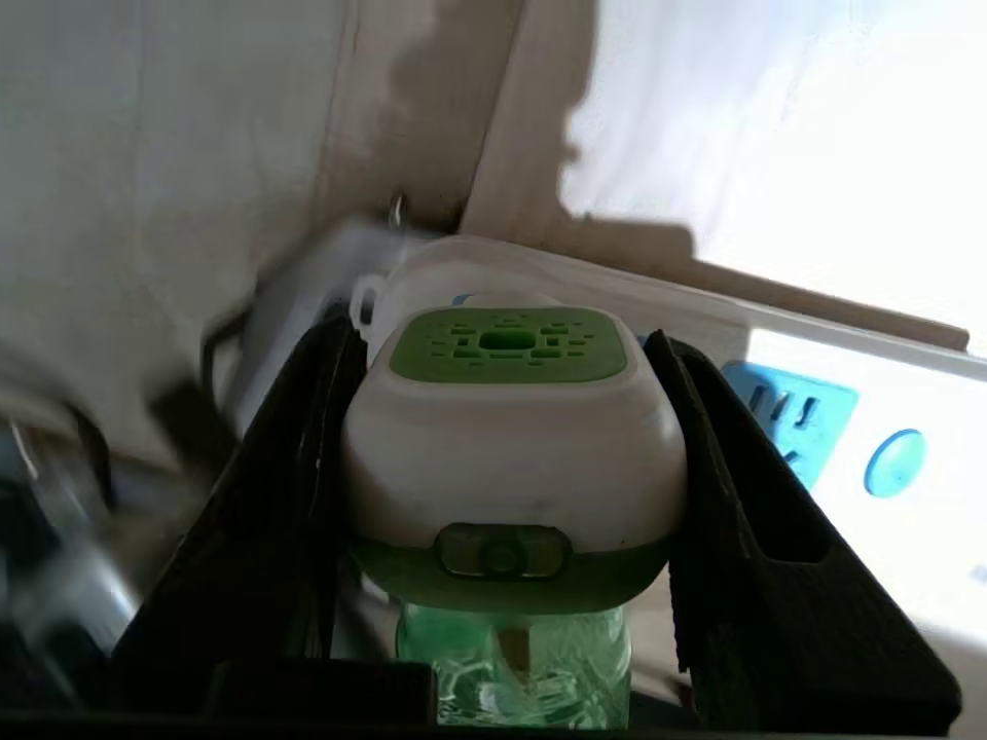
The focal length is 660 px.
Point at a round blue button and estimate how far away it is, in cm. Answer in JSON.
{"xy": [894, 466], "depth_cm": 18.8}
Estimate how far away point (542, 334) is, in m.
0.097
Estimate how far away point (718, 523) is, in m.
0.077
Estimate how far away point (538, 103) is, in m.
0.195
